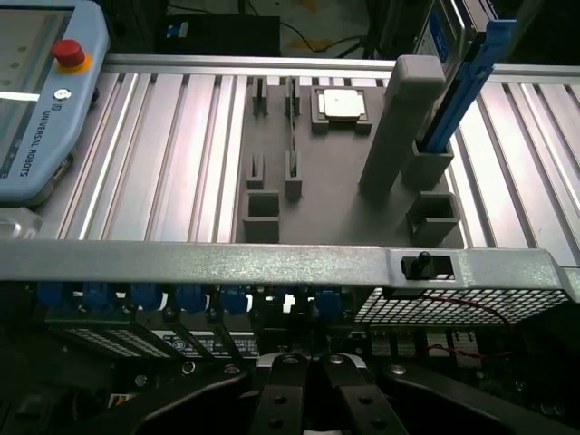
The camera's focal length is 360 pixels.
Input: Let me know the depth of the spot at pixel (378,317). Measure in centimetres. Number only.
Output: 22.6
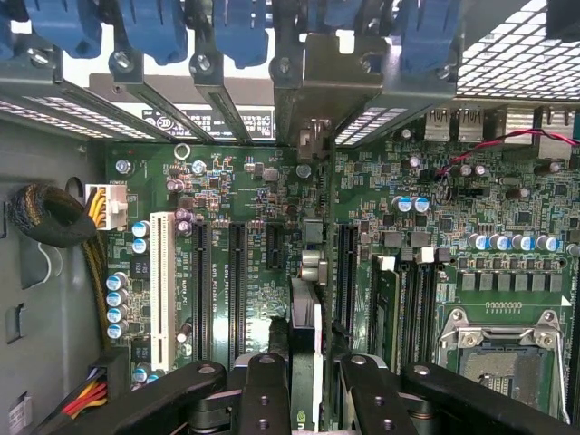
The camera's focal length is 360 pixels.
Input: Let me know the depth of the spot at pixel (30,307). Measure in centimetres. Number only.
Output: 15.2
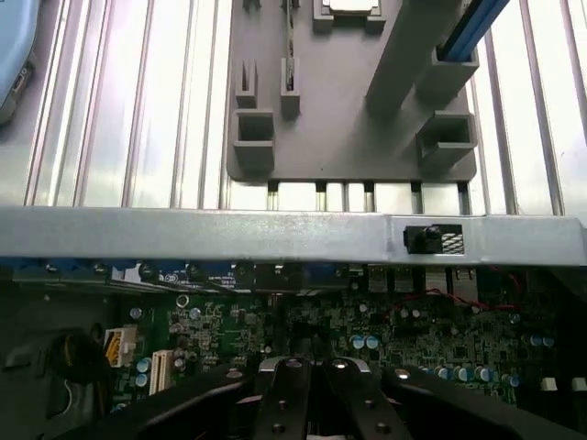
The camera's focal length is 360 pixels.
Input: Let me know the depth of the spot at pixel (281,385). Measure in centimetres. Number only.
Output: 9.7
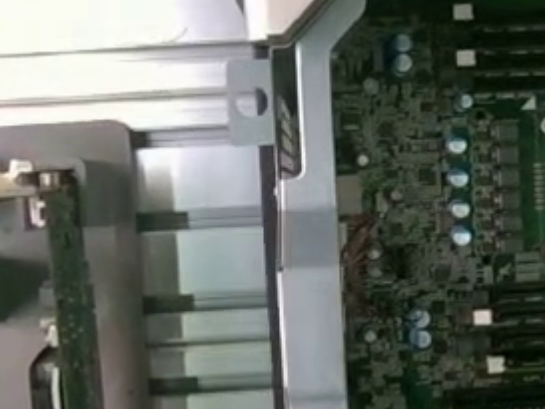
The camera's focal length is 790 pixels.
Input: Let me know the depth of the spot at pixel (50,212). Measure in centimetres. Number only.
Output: 30.5
